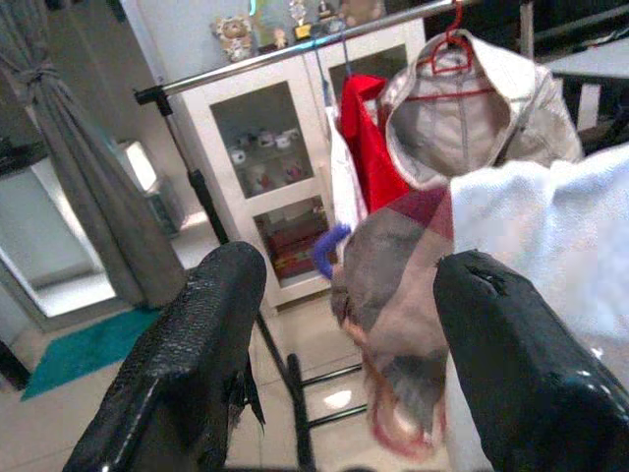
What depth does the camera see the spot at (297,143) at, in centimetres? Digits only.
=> 120.5
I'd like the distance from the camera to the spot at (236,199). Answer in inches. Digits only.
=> 45.2
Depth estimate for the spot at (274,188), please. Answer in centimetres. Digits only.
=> 126.8
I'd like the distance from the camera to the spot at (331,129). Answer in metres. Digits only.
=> 0.617
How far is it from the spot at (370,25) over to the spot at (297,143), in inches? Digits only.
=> 21.3
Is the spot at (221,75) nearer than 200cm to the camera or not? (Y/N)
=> Y
